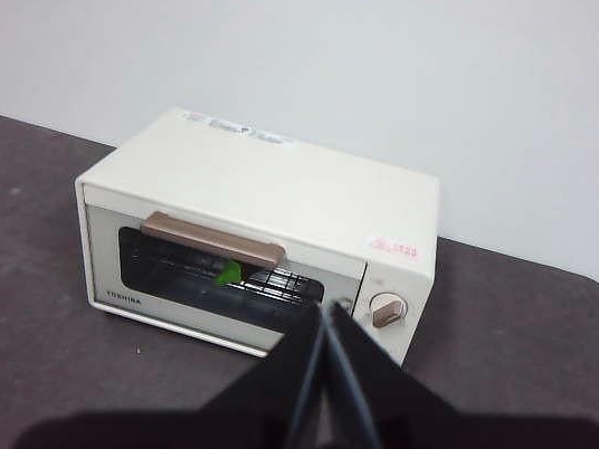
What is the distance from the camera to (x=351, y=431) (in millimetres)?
92

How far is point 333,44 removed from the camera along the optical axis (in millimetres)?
740

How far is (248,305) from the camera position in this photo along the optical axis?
54.3 centimetres

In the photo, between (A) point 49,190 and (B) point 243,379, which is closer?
(B) point 243,379

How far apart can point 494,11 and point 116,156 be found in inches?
20.39

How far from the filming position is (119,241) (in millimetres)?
531

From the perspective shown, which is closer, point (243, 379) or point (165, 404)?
point (243, 379)

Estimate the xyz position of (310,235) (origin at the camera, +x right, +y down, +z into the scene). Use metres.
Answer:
(0.010, 0.010, 0.476)

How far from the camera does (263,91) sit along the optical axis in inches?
31.75

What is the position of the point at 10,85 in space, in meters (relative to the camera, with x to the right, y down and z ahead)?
(-0.511, -0.248, 0.925)

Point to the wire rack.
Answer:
(279, 284)

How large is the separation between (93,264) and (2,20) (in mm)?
552

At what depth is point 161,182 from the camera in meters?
0.508

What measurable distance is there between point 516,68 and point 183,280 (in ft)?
1.750

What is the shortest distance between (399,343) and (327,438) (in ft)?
0.516

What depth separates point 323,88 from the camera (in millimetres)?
780

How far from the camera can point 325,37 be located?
2.419 feet

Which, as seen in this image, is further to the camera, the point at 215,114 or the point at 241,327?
the point at 215,114
